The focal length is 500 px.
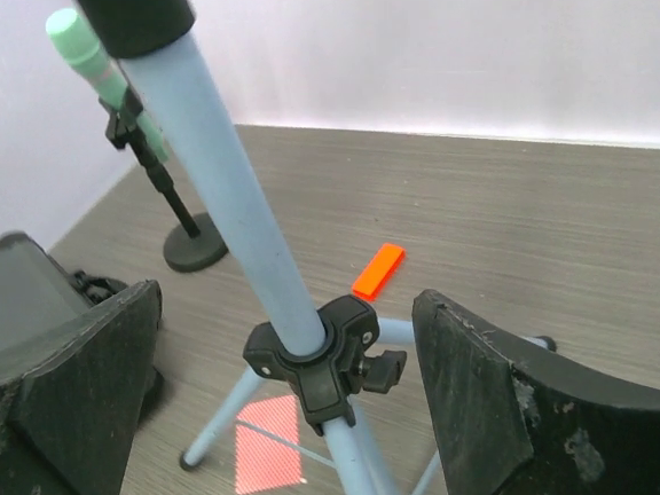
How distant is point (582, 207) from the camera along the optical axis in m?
0.578

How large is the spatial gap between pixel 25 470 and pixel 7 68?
89.8cm

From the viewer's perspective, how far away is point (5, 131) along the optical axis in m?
0.776

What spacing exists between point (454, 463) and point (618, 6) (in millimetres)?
603

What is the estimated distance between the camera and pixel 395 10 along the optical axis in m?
0.656

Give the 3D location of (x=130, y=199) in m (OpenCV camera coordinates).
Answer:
(-0.350, -0.083, 0.840)

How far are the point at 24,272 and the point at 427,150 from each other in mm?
555

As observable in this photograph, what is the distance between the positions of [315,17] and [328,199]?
0.876ft

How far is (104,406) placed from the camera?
0.337 feet

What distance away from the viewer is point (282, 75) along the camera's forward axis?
2.673ft

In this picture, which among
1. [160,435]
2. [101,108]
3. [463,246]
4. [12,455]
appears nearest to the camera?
[12,455]

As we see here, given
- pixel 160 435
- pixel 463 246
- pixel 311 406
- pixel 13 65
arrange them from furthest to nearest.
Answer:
pixel 13 65
pixel 463 246
pixel 160 435
pixel 311 406

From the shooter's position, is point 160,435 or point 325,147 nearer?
point 160,435

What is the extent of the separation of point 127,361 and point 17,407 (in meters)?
0.048

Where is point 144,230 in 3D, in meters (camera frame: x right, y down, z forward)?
(-0.293, -0.026, 0.764)

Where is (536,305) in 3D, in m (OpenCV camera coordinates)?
(0.205, 0.057, 0.508)

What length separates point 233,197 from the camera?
14.9cm

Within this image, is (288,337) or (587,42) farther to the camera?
(587,42)

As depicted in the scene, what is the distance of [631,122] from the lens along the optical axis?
24.83 inches

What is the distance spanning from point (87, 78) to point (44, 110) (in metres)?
0.396

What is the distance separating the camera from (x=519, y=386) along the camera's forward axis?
8.3 centimetres

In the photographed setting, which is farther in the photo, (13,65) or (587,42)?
(13,65)

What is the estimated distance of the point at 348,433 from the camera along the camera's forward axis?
20.6cm
